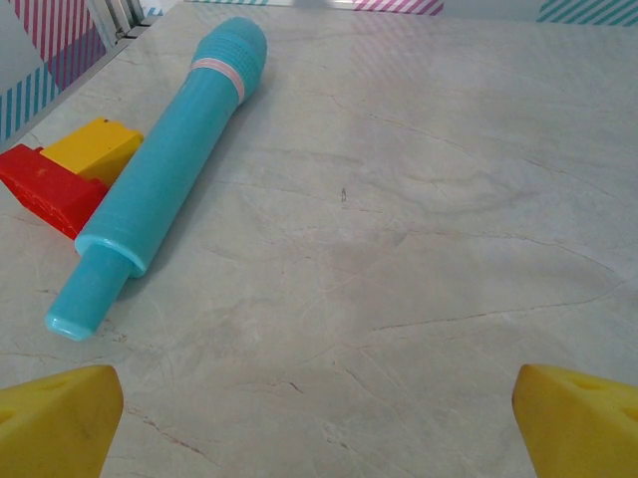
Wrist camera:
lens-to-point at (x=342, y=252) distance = 19.1 cm
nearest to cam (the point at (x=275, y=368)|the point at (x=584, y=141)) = The point at (x=275, y=368)
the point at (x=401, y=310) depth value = 17.0 cm
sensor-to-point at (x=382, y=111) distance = 26.7 cm
